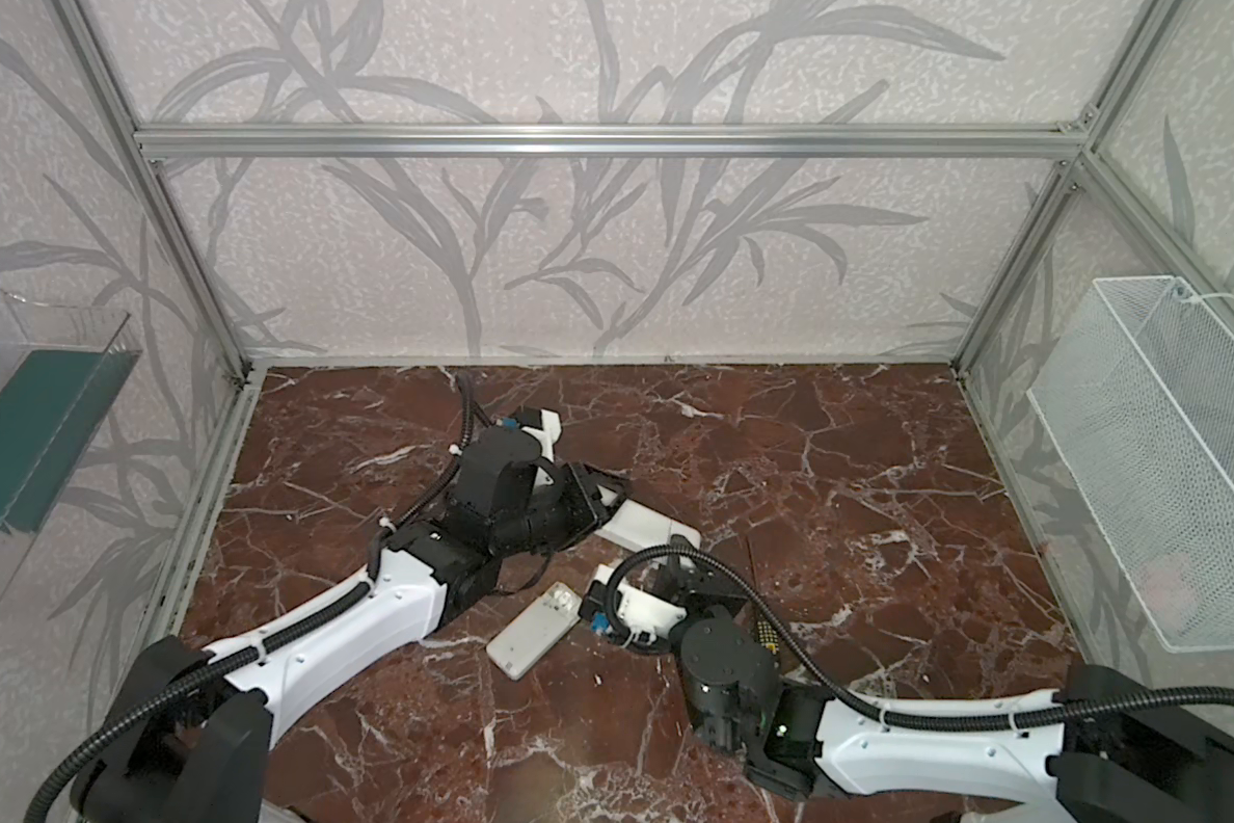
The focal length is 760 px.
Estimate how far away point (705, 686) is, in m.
0.593
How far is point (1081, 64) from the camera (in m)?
0.918
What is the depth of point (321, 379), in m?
1.241
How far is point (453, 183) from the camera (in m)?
1.046
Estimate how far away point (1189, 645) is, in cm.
72.7
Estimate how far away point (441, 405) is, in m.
1.200
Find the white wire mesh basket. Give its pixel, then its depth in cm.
(1233, 524), 63.9 cm
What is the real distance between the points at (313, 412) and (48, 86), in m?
0.525
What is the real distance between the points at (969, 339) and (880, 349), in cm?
13.5
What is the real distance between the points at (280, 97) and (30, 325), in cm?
39.6
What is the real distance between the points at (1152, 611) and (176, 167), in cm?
124.3
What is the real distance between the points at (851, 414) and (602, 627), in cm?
67.4
